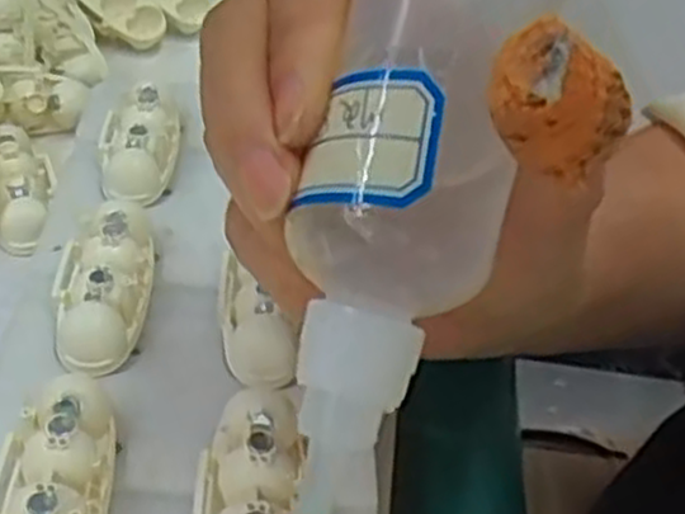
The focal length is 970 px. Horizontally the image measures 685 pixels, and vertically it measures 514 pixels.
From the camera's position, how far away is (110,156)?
0.31 metres

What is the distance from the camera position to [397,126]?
16.6cm

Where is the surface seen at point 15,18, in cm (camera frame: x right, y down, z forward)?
(-12.5, -9.2, 35.7)

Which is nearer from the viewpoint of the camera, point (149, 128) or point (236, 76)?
point (236, 76)

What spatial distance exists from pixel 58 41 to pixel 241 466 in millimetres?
230

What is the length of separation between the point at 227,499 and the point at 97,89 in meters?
0.20

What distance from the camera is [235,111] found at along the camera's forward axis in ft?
0.58

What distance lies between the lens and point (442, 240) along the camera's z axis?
0.17 metres

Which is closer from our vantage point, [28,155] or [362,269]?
[362,269]

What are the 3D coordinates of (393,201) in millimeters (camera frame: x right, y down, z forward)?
(8, -9, 163)

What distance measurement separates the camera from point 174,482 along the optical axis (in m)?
0.23

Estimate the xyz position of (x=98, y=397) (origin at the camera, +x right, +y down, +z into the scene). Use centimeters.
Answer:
(-5.9, 3.4, 23.0)

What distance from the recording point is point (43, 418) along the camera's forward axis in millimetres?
223

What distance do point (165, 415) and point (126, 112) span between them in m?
0.13

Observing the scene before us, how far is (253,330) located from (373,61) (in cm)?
10.4

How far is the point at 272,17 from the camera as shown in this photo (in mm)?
187

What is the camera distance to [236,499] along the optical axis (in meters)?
0.22

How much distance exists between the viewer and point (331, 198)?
0.17 m

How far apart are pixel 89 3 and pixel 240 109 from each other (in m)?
0.28

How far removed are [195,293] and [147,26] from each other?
0.18 metres
